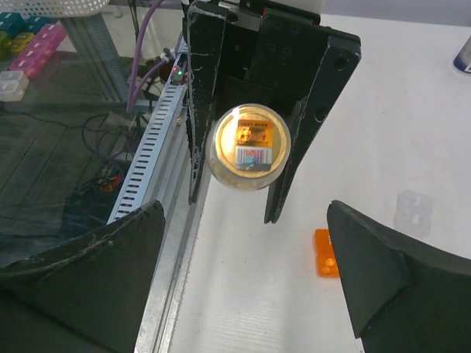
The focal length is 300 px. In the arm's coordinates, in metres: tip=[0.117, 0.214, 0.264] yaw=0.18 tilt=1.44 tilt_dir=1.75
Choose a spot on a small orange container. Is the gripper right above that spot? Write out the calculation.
Small orange container: pixel (325, 251)
Spot straight below the gripper: (247, 297)
Error right in the image ≈ 0.096 m
Error up in the image ≈ 0.050 m
Image right, in the arm's axes = (cos(yaw), sin(yaw)) = (cos(0.18), sin(0.18)) = (0.984, 0.179)
Image up, in the arm's axes = (-sin(yaw), cos(yaw)) = (-0.179, 0.984)
Move = error right × image right + error up × image up = 0.096 × (0.984, 0.179) + 0.050 × (-0.179, 0.984) = (0.086, 0.066) m
Goal = tip + move = (0.117, 0.214) + (0.086, 0.066) = (0.203, 0.280) m
Length of the move = √(0.086² + 0.066²) = 0.108 m
Lined up (within 0.02 m)? 0.108 ≥ 0.02, so no
